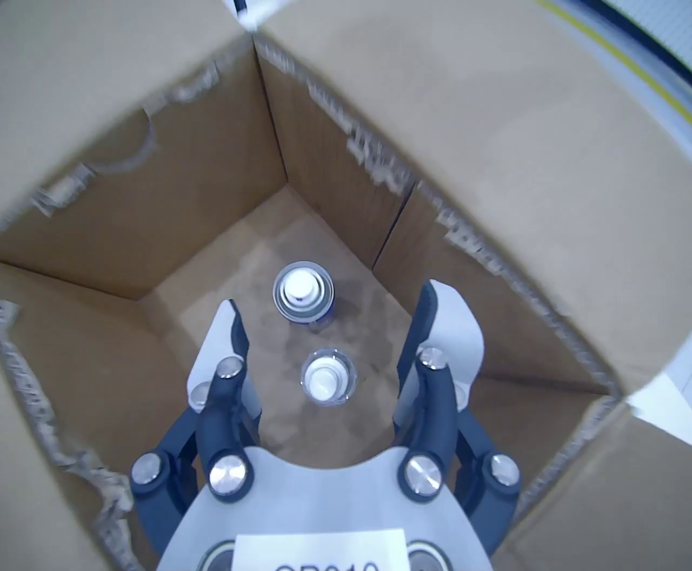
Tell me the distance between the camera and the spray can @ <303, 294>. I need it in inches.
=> About 7 inches.
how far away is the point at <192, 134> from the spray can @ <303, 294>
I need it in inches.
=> About 6 inches.
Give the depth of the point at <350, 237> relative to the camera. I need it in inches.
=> About 10 inches.
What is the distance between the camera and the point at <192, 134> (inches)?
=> About 7 inches.
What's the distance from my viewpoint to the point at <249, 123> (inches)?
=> About 8 inches.
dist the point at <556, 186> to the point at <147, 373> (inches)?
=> About 12 inches.
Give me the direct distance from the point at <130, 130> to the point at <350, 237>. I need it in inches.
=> About 7 inches.
